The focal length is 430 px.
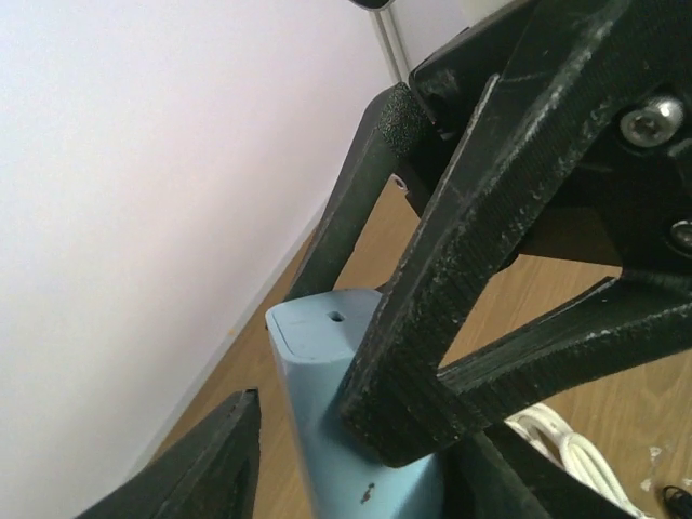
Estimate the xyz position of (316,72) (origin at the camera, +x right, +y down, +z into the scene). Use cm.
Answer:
(-4.0, -27.5, 60.8)

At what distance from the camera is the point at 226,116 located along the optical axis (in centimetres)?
50.7

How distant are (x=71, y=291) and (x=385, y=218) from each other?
376 mm

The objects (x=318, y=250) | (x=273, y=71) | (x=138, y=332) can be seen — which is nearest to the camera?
(x=318, y=250)

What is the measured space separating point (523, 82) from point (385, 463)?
0.206 ft

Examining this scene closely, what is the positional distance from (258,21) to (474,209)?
55.1 centimetres

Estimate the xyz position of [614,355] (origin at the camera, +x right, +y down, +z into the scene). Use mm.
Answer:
(46, 15, 71)

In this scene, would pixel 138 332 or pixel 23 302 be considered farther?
pixel 138 332

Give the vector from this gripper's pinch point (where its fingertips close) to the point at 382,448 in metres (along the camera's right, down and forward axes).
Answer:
(0.005, -0.005, -0.028)

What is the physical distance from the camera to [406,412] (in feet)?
0.219

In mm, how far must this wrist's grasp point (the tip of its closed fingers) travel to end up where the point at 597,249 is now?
75

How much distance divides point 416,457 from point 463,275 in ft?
0.103

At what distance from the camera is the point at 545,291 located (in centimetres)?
42.5

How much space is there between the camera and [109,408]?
47.0cm

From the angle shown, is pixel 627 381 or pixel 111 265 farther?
pixel 111 265

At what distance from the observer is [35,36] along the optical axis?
348 mm

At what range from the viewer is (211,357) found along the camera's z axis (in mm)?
563

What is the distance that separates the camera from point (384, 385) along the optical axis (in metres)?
0.065

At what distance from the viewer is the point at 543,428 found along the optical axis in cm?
31.7

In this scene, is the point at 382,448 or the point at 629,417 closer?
the point at 382,448

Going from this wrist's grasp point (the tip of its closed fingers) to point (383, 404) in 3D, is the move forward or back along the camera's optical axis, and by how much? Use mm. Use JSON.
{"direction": "back", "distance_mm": 30}

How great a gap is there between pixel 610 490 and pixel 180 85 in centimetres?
52.4

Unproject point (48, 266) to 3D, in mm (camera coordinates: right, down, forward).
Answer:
(-276, 2, 392)

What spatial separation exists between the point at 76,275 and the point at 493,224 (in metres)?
0.452

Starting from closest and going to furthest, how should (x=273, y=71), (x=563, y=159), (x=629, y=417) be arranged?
(x=563, y=159), (x=629, y=417), (x=273, y=71)

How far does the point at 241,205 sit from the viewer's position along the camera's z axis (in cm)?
55.5

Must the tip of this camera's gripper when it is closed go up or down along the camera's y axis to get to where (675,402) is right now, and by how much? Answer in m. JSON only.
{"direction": "down", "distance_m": 0.074}
